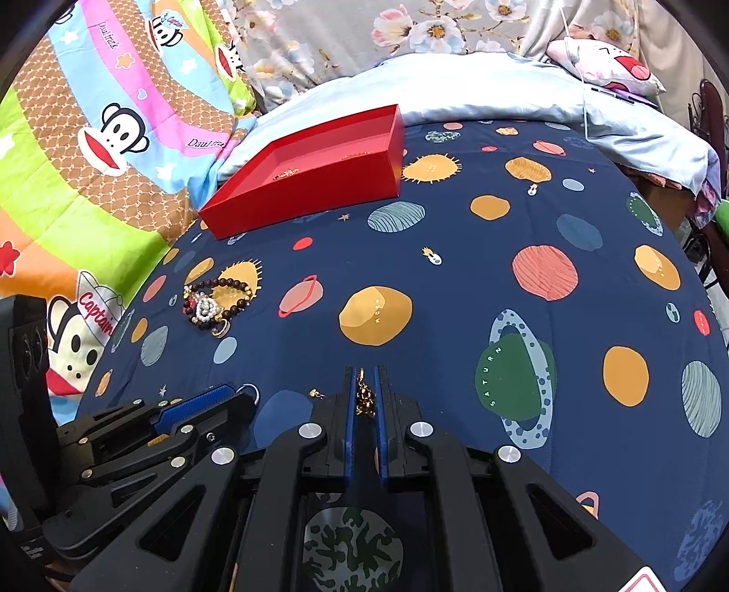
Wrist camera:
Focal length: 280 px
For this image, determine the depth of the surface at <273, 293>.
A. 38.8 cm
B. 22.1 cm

B

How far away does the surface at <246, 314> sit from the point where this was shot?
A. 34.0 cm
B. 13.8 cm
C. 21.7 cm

C

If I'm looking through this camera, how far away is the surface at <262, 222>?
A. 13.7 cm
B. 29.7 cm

B

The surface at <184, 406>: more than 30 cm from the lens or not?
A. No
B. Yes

A

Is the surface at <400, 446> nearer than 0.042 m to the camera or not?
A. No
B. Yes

A

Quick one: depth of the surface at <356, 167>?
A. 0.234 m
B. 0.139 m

A

